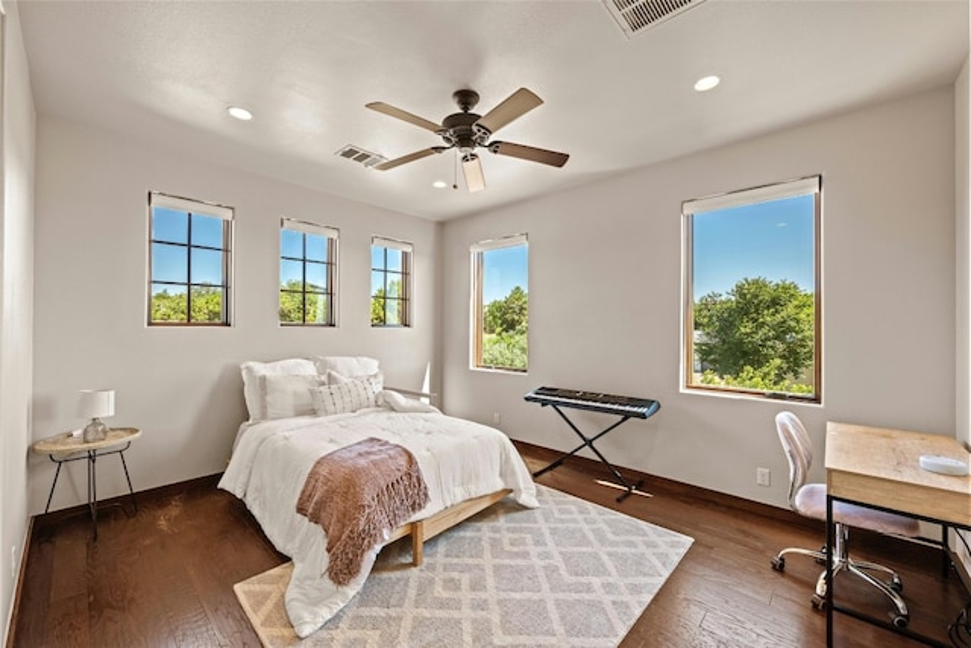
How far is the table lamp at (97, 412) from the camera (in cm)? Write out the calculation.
Edges: (97, 389), (97, 442)
Real size ≈ 33.7 cm
Size in pixels = 442 − 389 = 53 px
Focal length ≈ 420 px
Distance from the camera = focal length × real size ÷ size in pixels = 420 × 33.7 ÷ 53 = 267.1 cm
